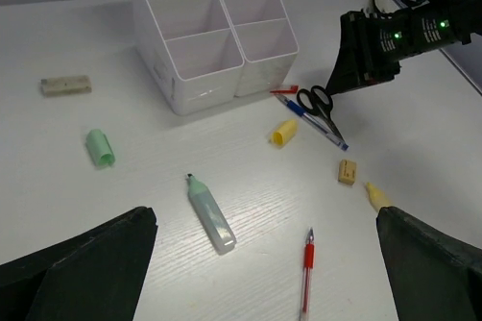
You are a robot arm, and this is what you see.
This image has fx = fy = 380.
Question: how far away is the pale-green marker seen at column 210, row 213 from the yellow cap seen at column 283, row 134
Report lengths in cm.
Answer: 15.6 cm

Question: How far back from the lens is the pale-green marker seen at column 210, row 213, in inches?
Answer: 17.2 in

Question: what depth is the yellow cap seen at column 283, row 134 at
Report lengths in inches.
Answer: 20.5 in

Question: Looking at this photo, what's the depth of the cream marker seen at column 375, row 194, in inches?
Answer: 20.6 in

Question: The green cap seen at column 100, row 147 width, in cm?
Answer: 2.7 cm

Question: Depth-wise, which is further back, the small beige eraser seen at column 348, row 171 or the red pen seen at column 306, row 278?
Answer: the small beige eraser

